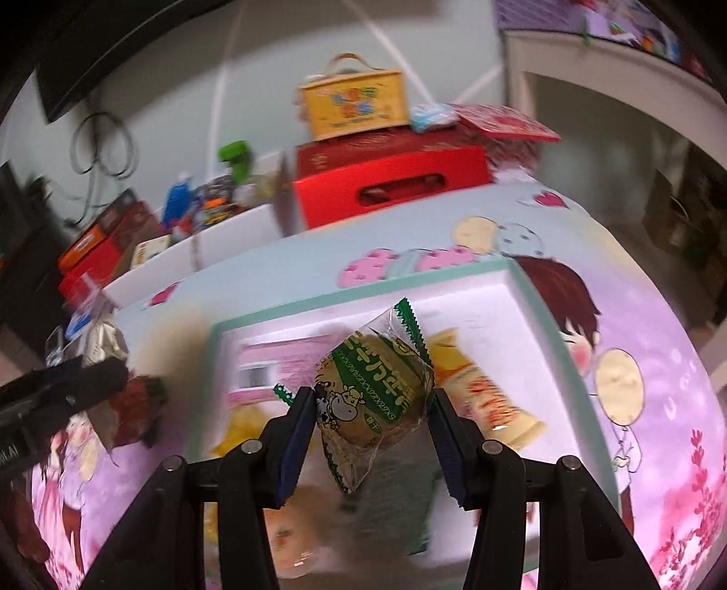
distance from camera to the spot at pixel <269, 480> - 6.7 centimeters
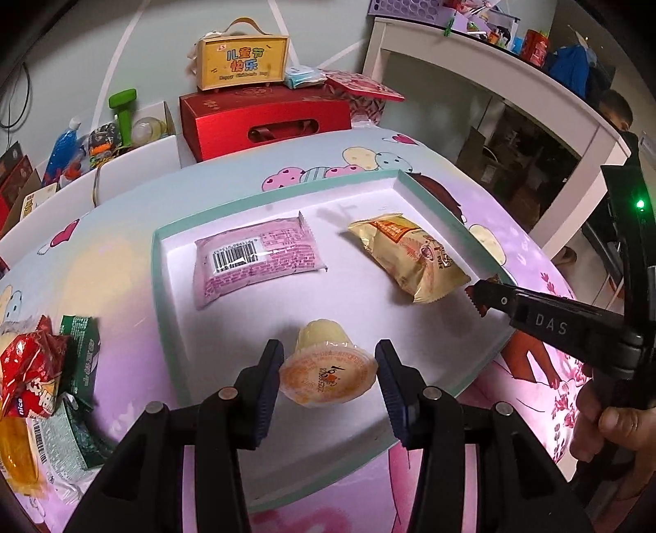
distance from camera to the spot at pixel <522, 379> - 17.7 centimeters
